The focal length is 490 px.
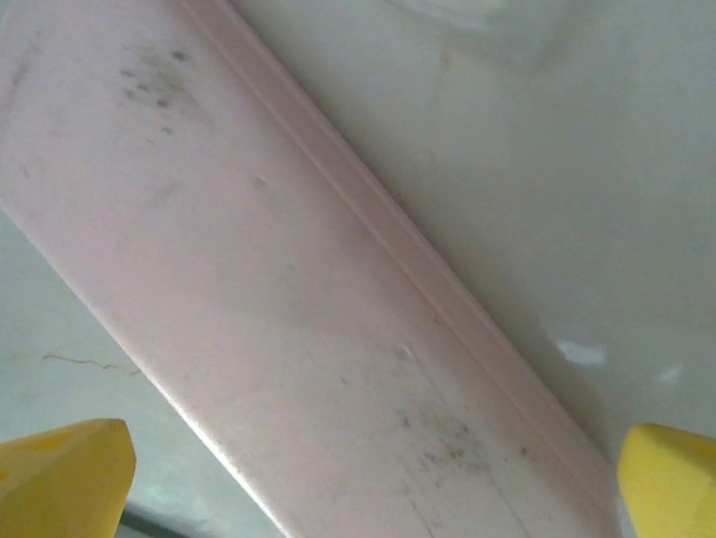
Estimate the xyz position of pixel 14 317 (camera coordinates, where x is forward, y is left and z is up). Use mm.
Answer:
(203, 142, -20)

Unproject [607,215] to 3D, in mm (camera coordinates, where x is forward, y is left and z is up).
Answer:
(108, -56, 12)

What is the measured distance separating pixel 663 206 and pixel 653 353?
35 mm

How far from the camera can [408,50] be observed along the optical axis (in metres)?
0.112

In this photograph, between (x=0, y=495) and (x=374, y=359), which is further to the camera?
(x=374, y=359)

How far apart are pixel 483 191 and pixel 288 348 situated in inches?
2.41

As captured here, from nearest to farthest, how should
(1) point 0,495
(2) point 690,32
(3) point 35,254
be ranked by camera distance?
(1) point 0,495 < (2) point 690,32 < (3) point 35,254

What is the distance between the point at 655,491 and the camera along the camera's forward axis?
0.082 m

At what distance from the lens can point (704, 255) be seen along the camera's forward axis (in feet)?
0.338

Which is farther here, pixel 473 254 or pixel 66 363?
pixel 66 363

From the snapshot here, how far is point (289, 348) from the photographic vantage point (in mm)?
123

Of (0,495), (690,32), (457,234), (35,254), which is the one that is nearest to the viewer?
(0,495)

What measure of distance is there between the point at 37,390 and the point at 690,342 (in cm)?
24.4

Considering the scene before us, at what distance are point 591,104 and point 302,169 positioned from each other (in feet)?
0.208

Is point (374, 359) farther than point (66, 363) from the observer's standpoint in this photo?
No

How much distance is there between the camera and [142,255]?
0.131 m

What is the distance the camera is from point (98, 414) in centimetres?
20.4

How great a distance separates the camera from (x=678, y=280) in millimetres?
107

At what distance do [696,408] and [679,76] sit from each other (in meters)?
0.076

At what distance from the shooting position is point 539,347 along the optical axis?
0.124 m

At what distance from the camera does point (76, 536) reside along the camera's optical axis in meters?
0.079

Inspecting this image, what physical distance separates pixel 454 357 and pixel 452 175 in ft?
0.141

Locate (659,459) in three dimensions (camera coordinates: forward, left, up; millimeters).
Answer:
(81, -51, -32)
